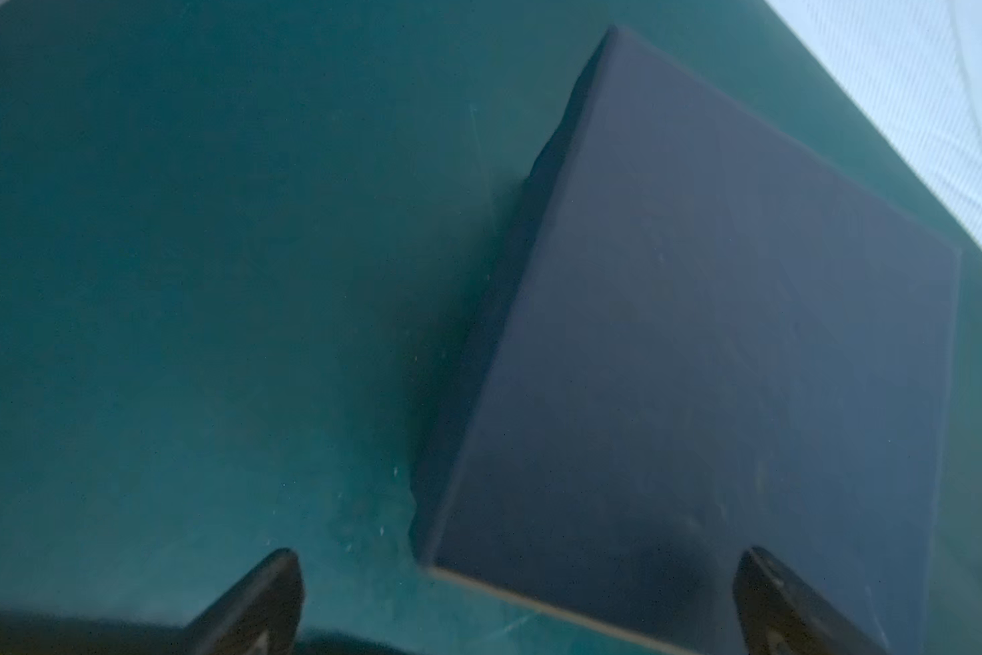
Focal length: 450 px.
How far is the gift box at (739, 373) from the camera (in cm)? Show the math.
True span ≈ 13.0 cm
Edge pixels: (635, 641), (822, 161)
Span in the image = √((822 - 635)² + (641 - 161)²) = 515 px
Distance = focal length × true span / span in the image = 450 × 13.0 / 515 = 11.4 cm
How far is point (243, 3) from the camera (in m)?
0.17
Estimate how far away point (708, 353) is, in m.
0.11
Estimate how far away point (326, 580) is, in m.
0.14
